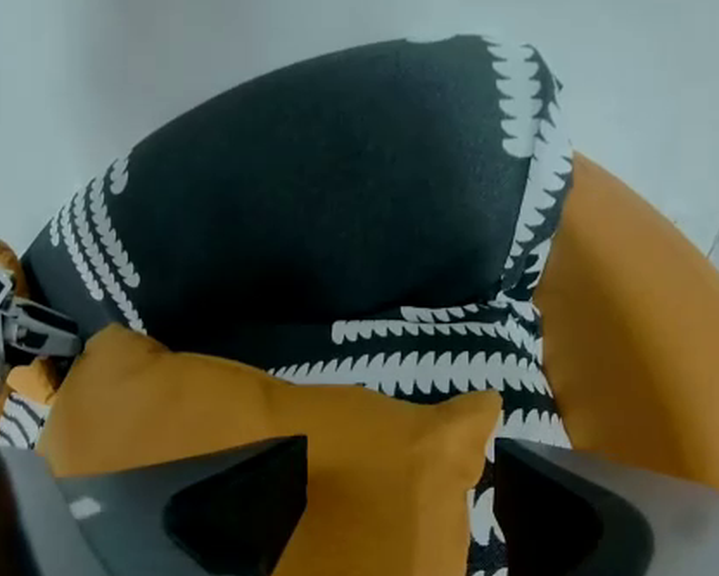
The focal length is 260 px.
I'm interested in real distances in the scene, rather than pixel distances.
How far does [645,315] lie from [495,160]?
172 millimetres

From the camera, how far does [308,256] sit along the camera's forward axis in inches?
10.85

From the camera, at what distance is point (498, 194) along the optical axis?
211 mm

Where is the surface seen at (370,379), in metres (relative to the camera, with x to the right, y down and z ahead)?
(0.009, 0.088, 0.242)

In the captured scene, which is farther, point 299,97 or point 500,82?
point 299,97

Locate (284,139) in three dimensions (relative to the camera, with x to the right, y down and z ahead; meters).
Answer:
(-0.072, -0.137, 0.230)

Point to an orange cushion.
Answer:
(355, 518)

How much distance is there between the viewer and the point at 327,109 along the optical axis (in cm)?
21.3

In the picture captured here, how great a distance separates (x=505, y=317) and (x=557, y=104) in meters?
0.21

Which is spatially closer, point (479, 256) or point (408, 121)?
point (408, 121)

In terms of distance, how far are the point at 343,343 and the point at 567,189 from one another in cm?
26.7

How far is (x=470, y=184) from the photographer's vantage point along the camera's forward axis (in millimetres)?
213

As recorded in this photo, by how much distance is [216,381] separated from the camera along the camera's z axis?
0.21 m

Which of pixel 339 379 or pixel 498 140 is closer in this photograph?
pixel 498 140

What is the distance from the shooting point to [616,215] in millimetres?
143

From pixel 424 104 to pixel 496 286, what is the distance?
0.620ft

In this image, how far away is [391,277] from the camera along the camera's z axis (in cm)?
27.1

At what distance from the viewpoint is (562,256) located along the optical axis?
185 millimetres
